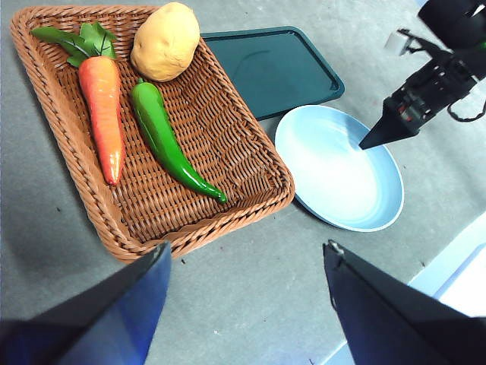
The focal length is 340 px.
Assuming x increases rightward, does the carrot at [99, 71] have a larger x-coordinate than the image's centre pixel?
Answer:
no
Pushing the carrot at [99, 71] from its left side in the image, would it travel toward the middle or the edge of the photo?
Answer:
the middle
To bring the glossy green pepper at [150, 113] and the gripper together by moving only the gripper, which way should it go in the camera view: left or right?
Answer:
left
